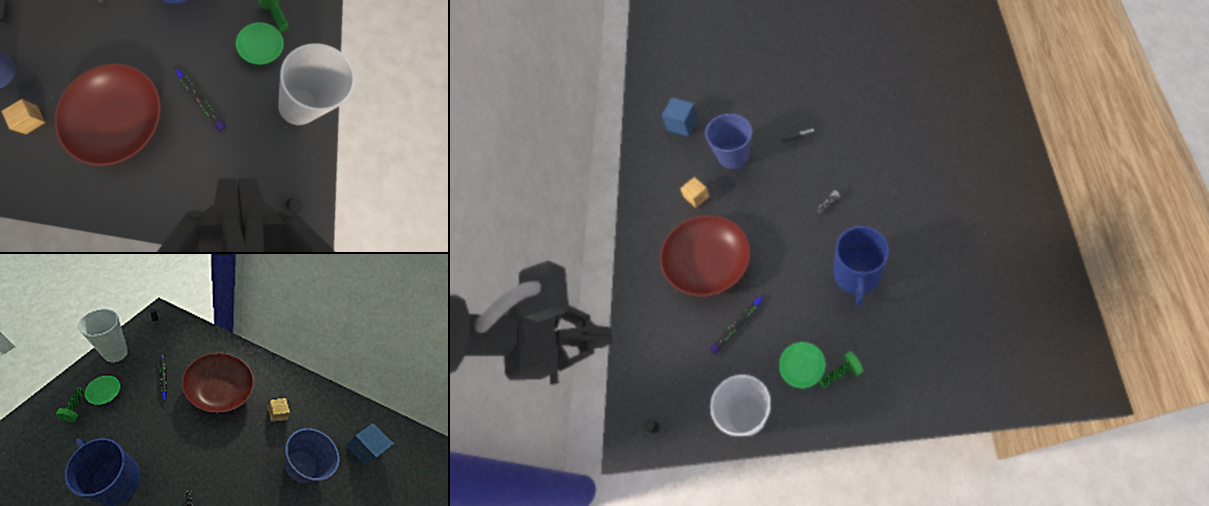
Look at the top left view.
Operator: Is the camera more than 7 inches away from the marker at (200, 100)? Yes or no?
Robot: Yes
Operator: Is the camera more than 40 inches away from the bowl at (107, 114)? Yes or no?
Robot: No
Operator: Is the camera more than 7 inches away from the block at (23, 117)? Yes or no?
Robot: Yes
Operator: Is the camera more than 28 inches away from the bolt at (275, 12)? Yes or no?
Robot: No
Operator: Is the camera more than 7 inches away from the cup at (314, 83)? Yes or no?
Robot: Yes
Operator: Is the camera more than 20 inches away from the spot at (200, 154)? Yes or no?
Robot: No
Operator: Please report how much more distance separates the camera from the spot at (406, 65) than from the spot at (199, 59). No need to be exact.
Robot: 30 inches
Operator: Range to the spot at (239, 88)? No need to be exact.
Robot: 17 inches
